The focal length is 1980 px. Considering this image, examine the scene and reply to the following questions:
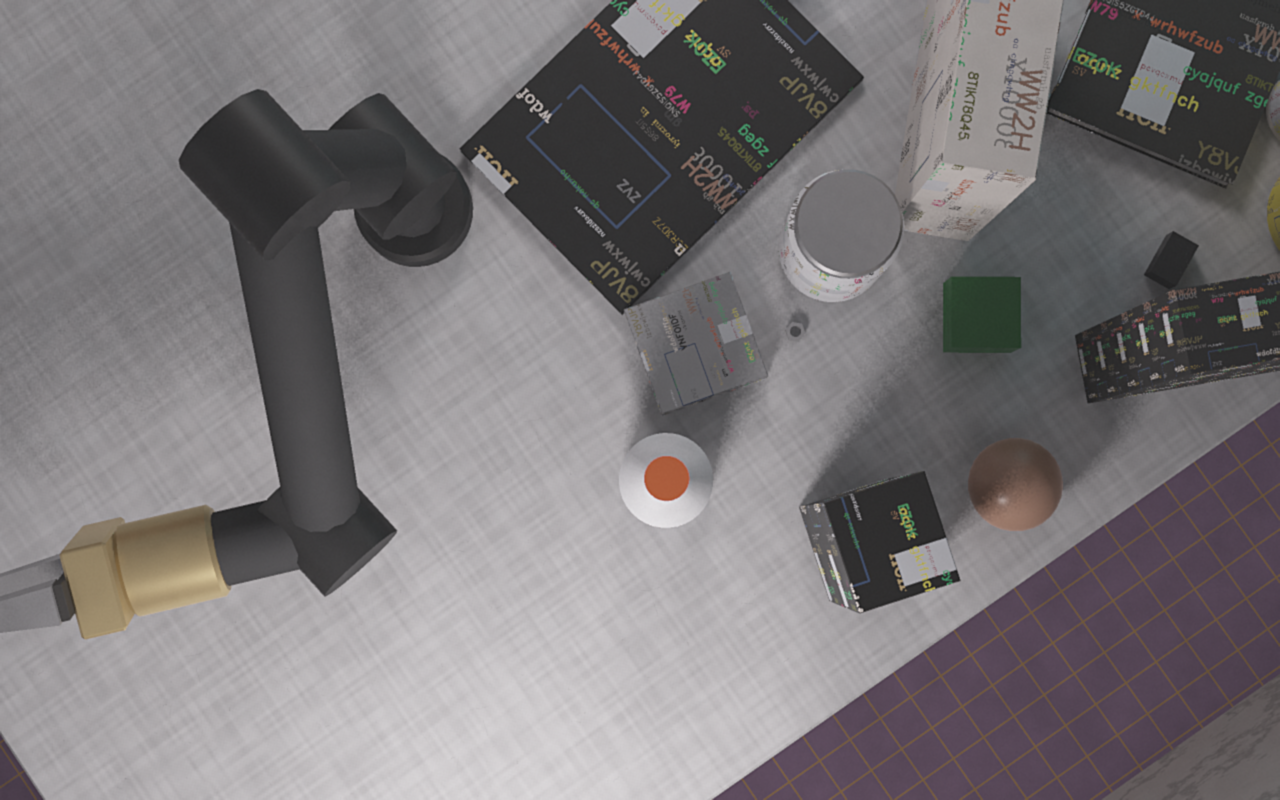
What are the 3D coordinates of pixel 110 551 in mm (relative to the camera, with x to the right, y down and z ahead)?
(-337, 96, 1259)

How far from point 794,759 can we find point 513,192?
0.915m

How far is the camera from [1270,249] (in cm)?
145.6

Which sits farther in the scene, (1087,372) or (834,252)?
(1087,372)

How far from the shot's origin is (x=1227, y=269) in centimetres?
145.5

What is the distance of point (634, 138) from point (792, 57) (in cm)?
13.1

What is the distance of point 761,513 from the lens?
1445 millimetres

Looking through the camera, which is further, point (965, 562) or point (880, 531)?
point (965, 562)

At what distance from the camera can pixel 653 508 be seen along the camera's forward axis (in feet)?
4.356

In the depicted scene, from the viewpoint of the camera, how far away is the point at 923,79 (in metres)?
1.390

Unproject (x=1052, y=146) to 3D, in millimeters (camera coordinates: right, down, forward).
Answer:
(305, -187, 1461)

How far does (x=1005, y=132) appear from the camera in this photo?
120.0 cm

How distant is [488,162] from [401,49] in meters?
0.110

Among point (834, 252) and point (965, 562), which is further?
point (965, 562)

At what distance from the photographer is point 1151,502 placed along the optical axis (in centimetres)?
215.7

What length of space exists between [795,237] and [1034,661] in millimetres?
955

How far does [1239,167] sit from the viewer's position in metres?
1.442
